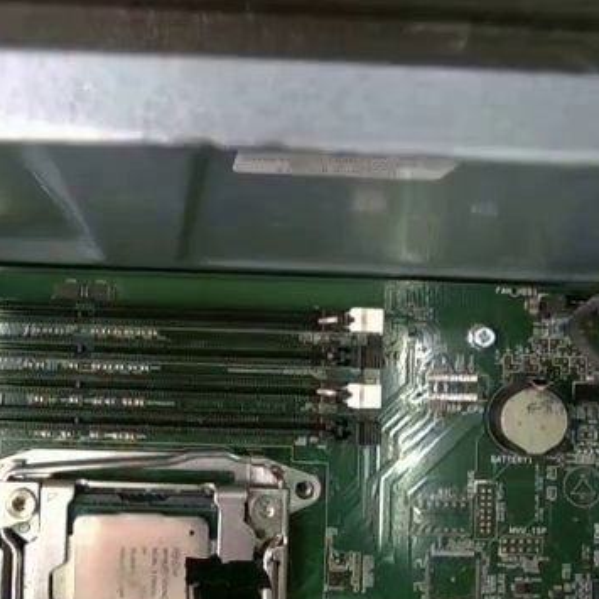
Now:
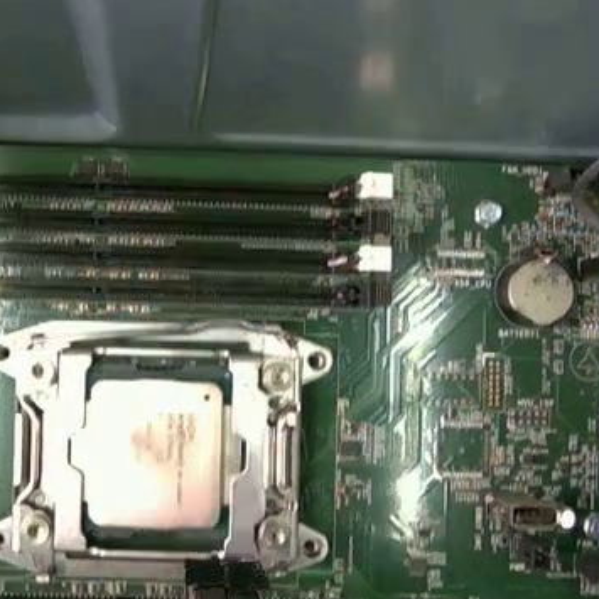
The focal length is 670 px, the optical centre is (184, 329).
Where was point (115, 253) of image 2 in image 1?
[99, 380]
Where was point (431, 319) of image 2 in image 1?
[421, 446]
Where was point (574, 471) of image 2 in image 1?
out of view
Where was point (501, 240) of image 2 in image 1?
[495, 363]
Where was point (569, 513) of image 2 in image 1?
out of view
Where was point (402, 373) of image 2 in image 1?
[392, 501]
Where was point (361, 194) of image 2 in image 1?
[351, 327]
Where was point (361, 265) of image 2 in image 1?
[351, 401]
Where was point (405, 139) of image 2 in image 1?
[397, 266]
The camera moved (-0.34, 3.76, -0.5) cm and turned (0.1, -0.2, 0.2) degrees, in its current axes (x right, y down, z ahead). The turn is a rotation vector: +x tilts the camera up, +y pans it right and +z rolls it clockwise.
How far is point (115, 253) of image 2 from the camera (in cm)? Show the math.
Match in image 1: (99, 380)
Lens distortion: small
Corrected for the turn = (99, 380) rotated by (-0.1, 0.2, -0.2) degrees = (102, 381)
Parallax in y = 381 - 253 = 128 px
Pixels from centre = 381 - 329 = 52 px
Depth = (focal length · move down - pixels from centre · move ahead) / parallax = (670 · 3.76 - 52 · (-0.5)) / 128 = (2519.2 - (-26)) / 128 = 2545.2 / 128 = 19.9 cm
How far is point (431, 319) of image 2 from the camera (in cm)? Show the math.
Match in image 1: (421, 446)
Lens distortion: small
Corrected for the turn = (421, 446) rotated by (-0.1, 0.2, -0.2) degrees = (424, 447)
Parallax in y = 447 - 319 = 128 px
Pixels from centre = 447 - 329 = 118 px
Depth = (focal length · move down - pixels from centre · move ahead) / parallax = (670 · 3.76 - 118 · (-0.5)) / 128 = (2519.2 - (-59)) / 128 = 2578.2 / 128 = 20.1 cm
